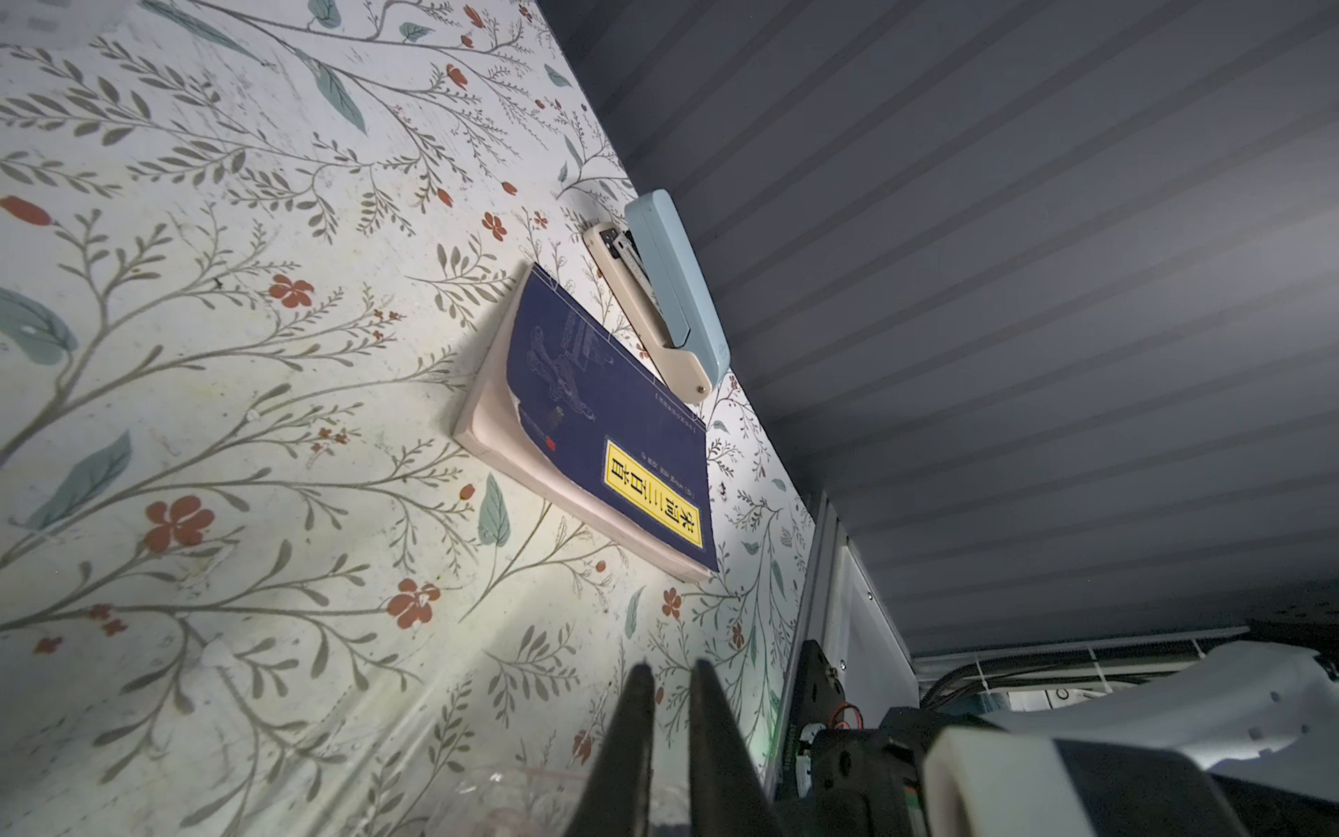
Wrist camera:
**Question:** Could a parallel gripper set to 20 cm close around the pale blue stapler at (644, 257)? True or false?
**Answer:** True

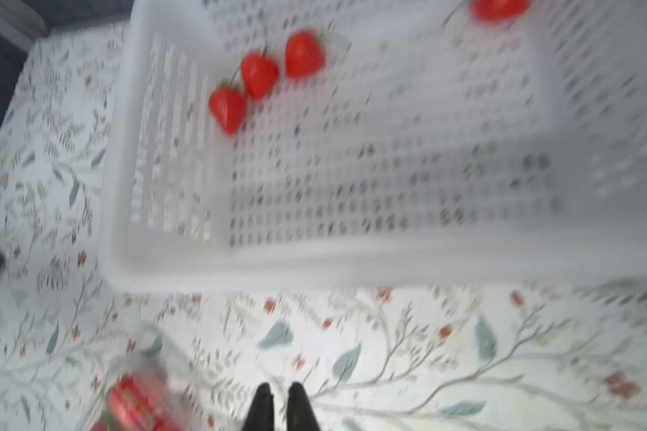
**Question:** Could a parallel gripper set to 2 cm close around the glossy red strawberry at (303, 53)? True or false?
**Answer:** False

